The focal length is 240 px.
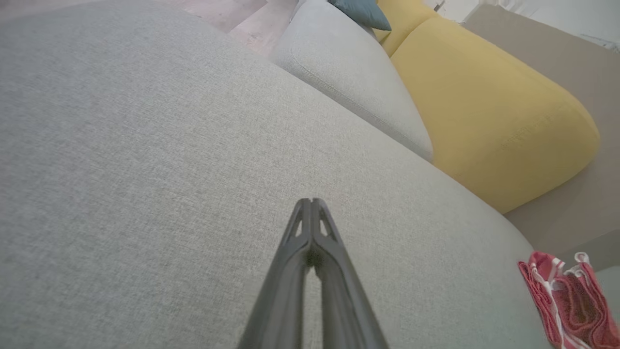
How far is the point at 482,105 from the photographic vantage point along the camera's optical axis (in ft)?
2.36

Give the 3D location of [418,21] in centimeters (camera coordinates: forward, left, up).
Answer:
(139.8, -65.8, 99.1)

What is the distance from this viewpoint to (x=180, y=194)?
0.17 metres

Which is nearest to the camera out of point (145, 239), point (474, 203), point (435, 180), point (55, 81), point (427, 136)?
point (145, 239)

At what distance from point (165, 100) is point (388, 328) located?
0.931ft

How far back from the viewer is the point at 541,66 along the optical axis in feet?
2.97

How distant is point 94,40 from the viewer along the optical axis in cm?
21.8

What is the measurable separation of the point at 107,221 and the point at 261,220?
100mm

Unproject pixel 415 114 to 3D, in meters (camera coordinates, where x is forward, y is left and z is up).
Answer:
(0.817, -0.368, 0.246)

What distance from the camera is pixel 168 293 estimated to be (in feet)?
0.46

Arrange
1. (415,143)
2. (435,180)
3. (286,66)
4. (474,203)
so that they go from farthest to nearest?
(415,143) > (286,66) > (474,203) > (435,180)

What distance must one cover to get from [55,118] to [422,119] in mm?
1009

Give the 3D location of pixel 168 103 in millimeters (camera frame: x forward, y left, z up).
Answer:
(213, 129, 74)

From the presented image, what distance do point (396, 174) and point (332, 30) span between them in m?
0.73

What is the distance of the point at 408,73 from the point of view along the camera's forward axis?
1190mm

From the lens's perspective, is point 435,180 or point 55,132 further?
point 435,180

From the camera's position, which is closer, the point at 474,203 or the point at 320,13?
the point at 474,203

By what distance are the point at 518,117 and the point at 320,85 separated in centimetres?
53.5

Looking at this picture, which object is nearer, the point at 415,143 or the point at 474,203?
the point at 474,203

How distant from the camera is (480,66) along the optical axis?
80.2 cm

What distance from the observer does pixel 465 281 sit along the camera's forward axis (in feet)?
0.97

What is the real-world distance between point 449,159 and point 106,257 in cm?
83.9

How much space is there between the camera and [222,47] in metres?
0.33
